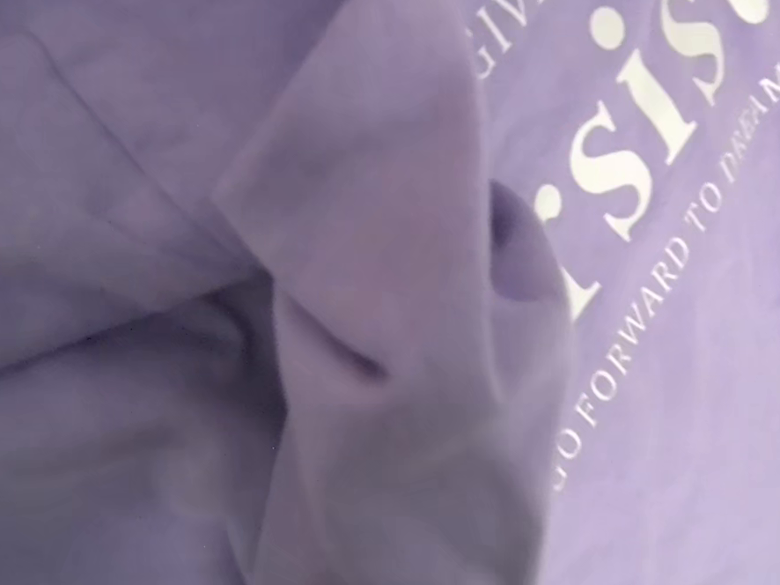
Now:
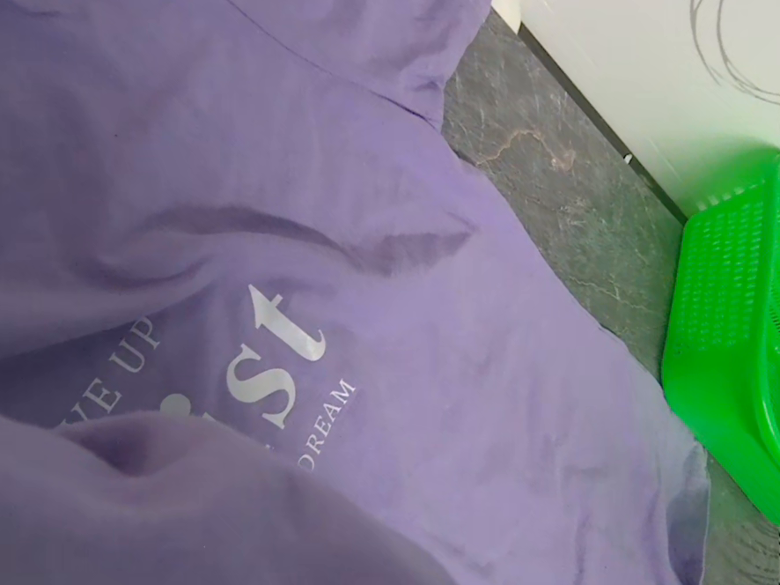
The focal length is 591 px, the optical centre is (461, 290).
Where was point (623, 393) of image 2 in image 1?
out of view
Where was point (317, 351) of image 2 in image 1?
[759, 11]
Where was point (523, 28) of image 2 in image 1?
out of view
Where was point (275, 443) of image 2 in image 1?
[702, 123]
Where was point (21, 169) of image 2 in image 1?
out of view
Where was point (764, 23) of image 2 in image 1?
out of view
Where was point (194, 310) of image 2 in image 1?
out of view
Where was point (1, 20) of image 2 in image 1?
out of view
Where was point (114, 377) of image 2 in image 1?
out of view
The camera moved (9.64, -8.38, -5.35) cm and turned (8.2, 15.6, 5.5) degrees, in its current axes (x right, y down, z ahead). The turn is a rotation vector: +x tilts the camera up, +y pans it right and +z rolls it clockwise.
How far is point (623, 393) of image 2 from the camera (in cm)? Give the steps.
In image 1: out of view, so can't triangulate
Depth ≈ 46.0 cm
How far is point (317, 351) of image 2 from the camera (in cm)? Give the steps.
In image 1: (759, 11)
Lens distortion: small, but non-square pixels can throw off triangulation
Depth ≈ 26.8 cm
